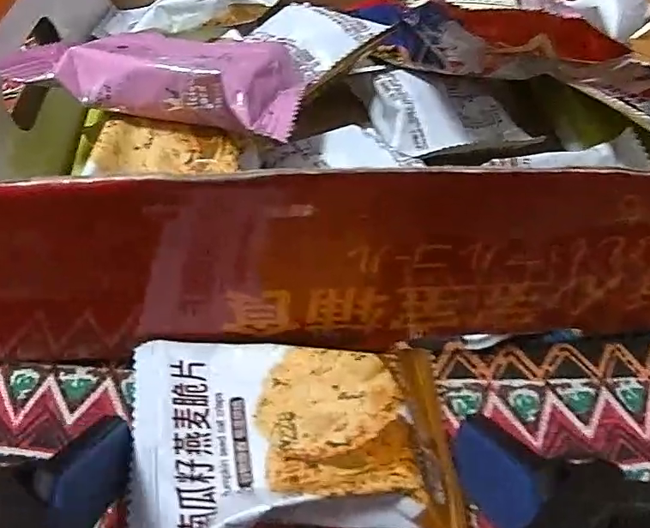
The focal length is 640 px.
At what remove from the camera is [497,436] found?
0.424ft

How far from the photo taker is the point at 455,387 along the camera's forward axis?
173 millimetres

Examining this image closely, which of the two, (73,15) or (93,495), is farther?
(73,15)

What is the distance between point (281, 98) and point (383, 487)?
0.370 feet

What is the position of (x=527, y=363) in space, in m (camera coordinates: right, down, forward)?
(0.059, 0.029, 0.179)

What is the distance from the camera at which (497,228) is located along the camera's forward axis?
13.9 centimetres

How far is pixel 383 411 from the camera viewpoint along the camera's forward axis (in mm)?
148

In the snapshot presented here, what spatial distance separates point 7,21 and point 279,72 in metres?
0.105

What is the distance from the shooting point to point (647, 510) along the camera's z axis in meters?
0.083

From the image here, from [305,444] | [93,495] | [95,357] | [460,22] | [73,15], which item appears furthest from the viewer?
[73,15]

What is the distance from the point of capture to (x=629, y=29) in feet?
0.553

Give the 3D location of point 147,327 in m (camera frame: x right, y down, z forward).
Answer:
(-0.046, 0.016, 0.160)

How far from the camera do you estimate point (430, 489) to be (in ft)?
0.443

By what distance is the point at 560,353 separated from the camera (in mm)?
182

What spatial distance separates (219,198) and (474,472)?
3.09 inches

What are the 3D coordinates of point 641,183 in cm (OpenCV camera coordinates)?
(7.1, -1.8, 13.1)

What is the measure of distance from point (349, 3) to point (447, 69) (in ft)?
0.419

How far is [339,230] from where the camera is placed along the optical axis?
0.447ft

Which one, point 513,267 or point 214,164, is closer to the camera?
point 513,267

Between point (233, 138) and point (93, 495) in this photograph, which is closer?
point (93, 495)

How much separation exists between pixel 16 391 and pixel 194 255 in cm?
7.5

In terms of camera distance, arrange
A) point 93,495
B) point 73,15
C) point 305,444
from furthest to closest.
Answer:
point 73,15 > point 305,444 > point 93,495

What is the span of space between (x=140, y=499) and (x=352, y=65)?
17.8cm
